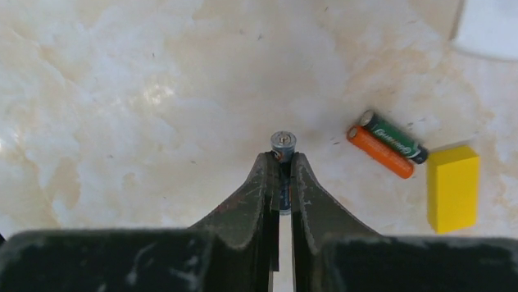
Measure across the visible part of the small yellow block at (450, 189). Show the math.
Real span ≈ 2.8 cm
Endpoints: (428, 189), (478, 189)
Span in the image = 478 - 428 = 50 px
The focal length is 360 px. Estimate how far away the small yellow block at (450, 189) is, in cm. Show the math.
Distance = focal length · real span / span in the image = 360 · 2.8 / 50 = 20.2 cm
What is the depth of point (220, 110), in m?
0.172
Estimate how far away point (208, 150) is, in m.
0.179
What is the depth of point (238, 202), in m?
0.094
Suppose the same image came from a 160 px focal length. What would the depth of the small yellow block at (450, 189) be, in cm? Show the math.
Distance = focal length · real span / span in the image = 160 · 2.8 / 50 = 9.0 cm
